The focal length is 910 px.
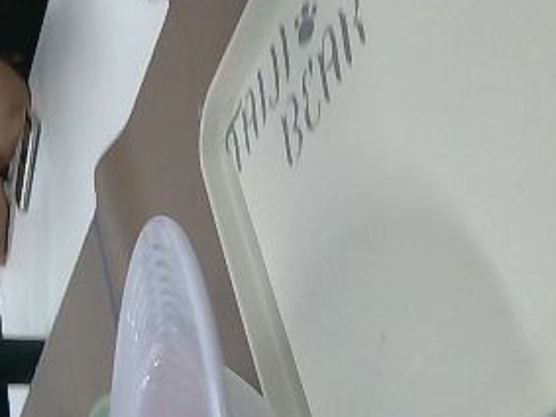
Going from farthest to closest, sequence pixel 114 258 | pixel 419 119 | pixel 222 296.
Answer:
pixel 114 258 > pixel 222 296 > pixel 419 119

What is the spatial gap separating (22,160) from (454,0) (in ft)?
3.821

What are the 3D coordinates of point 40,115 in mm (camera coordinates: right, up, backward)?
(-360, 143, -1354)

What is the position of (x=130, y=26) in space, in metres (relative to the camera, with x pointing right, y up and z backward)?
(-0.160, 0.197, -0.982)

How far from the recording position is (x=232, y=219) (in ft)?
1.576

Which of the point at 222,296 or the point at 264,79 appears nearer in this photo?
the point at 264,79

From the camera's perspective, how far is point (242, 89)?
0.491 meters

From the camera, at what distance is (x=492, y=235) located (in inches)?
12.37

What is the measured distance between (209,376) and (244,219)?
308 mm

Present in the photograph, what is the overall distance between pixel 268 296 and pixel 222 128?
109 mm

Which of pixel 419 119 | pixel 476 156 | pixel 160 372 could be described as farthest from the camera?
pixel 419 119

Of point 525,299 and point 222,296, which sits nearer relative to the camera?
point 525,299

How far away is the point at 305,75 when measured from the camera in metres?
0.433

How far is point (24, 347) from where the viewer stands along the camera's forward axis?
4.110 feet

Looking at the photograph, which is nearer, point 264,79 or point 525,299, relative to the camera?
point 525,299

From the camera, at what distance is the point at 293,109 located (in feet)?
1.452

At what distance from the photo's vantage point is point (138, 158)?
627 mm

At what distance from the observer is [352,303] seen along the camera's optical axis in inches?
15.14

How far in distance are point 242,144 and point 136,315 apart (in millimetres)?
205

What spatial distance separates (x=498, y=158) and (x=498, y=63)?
0.105 ft

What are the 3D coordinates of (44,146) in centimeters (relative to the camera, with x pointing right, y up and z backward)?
(-34.3, 9.2, -131.0)

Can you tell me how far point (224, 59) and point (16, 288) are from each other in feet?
3.464

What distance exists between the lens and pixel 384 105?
0.375 m
